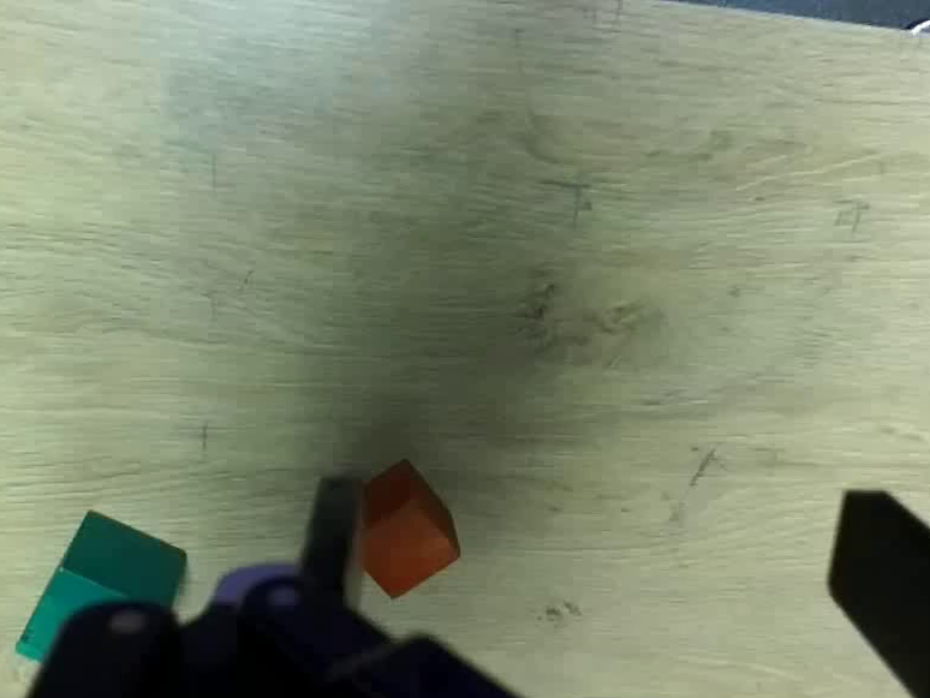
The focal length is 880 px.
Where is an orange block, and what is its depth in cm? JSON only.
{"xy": [410, 542], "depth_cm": 39.6}
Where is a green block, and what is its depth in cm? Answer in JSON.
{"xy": [105, 578], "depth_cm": 39.0}
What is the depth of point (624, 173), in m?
0.371
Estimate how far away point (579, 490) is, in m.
0.434
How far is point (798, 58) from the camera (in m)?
0.358
